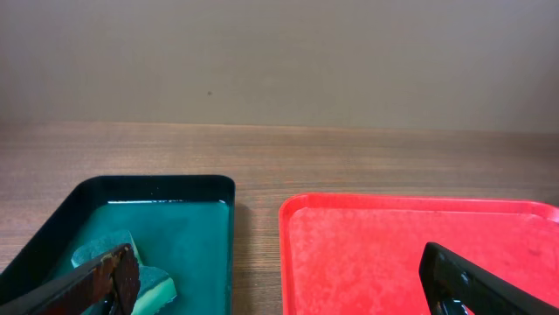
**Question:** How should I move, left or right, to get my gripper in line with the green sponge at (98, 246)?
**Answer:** left

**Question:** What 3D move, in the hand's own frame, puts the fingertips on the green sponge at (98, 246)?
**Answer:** left by 17.1 cm, down by 11.9 cm, forward by 13.1 cm

